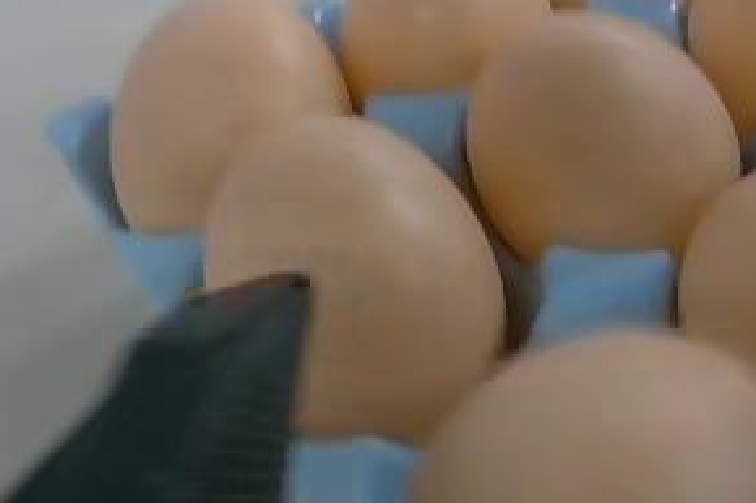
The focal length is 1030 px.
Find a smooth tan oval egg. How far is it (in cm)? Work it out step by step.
Location: (233, 63)
Edges: (112, 176), (310, 23)
Span in pixels = sqrt((310 - 112)**2 + (176 - 23)**2) = 250 px
True span ~ 4.0 cm
Depth = focal length * true span / span in pixels = 1030 * 4.0 / 250 = 16.5 cm
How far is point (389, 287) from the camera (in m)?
0.128
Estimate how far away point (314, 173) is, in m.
0.135
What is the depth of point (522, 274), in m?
0.149
